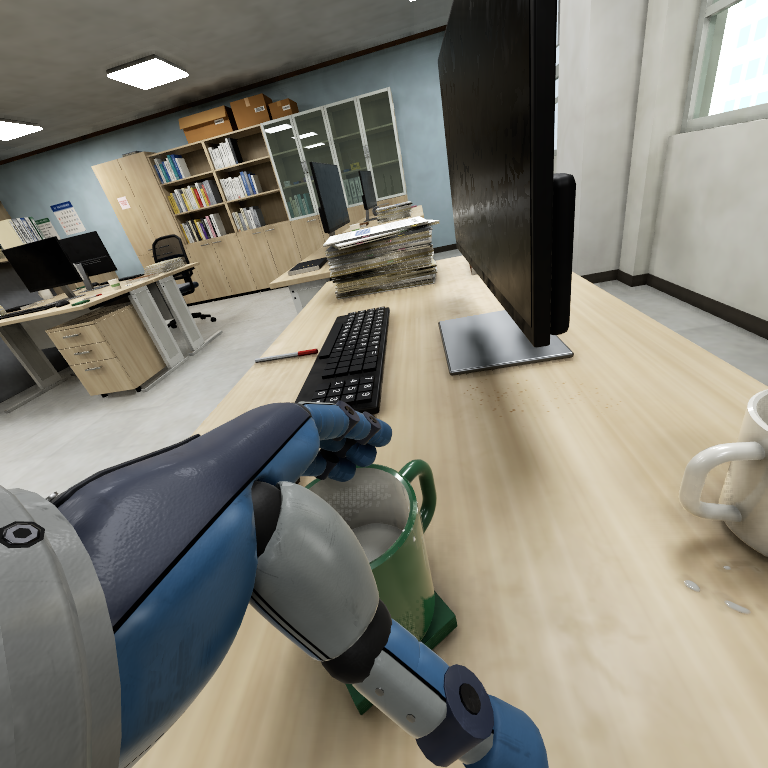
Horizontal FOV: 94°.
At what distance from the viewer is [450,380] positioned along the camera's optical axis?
20.31 inches

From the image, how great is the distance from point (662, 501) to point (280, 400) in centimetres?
48.8

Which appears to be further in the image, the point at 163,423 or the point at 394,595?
the point at 163,423

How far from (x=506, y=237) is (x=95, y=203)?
707.9 cm

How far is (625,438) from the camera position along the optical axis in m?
0.349

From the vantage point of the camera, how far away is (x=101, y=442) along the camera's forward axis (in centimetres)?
215.8

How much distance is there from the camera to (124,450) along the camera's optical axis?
2.015m

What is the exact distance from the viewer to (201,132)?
14.442 feet

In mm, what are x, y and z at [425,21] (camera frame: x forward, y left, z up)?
(3811, -445, 3885)

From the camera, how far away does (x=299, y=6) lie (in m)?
2.966

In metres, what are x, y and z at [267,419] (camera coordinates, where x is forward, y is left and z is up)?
(0.099, 0.032, -0.010)

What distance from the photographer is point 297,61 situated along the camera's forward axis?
13.345ft

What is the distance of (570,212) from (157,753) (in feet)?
1.458

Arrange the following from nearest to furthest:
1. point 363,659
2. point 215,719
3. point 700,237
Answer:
point 363,659 → point 215,719 → point 700,237

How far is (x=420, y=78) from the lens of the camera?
4.272 metres

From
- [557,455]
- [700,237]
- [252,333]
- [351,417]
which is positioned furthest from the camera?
[252,333]

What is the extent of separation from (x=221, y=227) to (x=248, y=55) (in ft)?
6.701

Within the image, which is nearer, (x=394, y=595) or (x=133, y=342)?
(x=394, y=595)

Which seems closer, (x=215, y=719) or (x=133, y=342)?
(x=215, y=719)

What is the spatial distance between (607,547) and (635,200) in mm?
2950

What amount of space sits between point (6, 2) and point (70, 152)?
3.589 metres

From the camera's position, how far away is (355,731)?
0.200 meters

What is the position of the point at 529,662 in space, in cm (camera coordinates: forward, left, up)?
(21.1, -8.6, -16.5)
